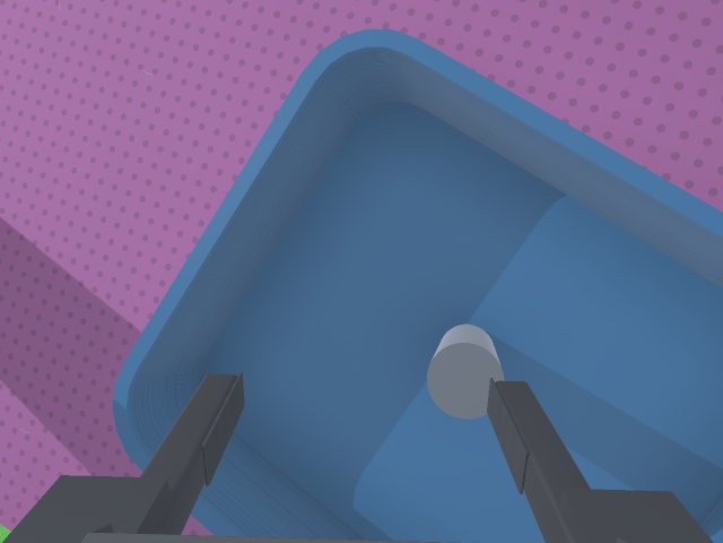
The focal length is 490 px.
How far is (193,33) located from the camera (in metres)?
0.26

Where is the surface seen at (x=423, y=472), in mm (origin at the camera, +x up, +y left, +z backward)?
(-94, -29, -230)

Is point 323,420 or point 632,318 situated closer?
point 632,318

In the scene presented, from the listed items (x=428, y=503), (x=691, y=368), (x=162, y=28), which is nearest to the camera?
(x=691, y=368)

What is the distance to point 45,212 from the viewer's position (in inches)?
11.13

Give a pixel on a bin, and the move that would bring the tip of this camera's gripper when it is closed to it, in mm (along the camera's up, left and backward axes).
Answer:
[412, 252], offset (42, -23, -99)

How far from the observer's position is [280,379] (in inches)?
9.70

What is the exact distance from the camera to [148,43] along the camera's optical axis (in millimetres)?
270

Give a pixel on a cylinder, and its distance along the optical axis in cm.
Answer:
[463, 371], 16.1 cm

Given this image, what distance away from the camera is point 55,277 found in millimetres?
280

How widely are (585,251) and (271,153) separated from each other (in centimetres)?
14.2

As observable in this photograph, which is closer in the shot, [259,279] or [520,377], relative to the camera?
[520,377]

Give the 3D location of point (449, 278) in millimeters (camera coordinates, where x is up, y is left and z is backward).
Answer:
(-3, -41, -229)

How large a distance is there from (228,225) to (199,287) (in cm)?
3.1

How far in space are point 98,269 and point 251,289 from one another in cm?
9.5

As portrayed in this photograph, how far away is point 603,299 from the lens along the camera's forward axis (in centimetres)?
21.4

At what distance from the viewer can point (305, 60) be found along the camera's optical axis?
0.818 feet

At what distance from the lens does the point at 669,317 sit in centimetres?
20.8

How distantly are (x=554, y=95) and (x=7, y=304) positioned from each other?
1.049ft
